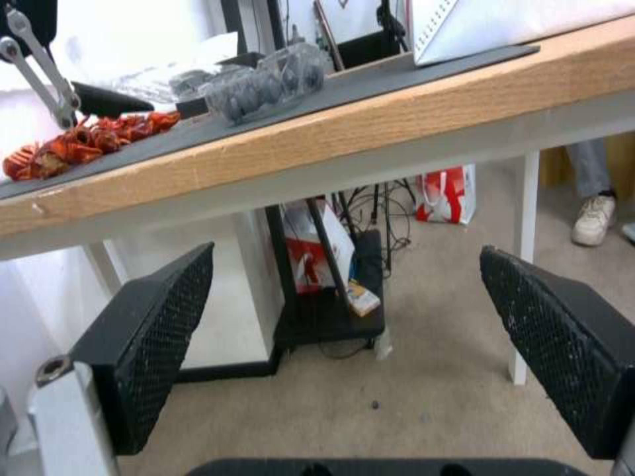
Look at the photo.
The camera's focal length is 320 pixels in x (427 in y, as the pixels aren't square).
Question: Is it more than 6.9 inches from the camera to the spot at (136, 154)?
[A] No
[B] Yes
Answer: [B]

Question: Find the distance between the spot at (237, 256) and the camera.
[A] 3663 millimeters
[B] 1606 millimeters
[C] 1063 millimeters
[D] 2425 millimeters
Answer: [C]

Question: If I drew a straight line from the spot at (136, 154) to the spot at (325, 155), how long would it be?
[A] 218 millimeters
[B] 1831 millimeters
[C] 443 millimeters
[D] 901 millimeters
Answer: [A]

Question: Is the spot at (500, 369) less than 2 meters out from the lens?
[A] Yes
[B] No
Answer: [A]

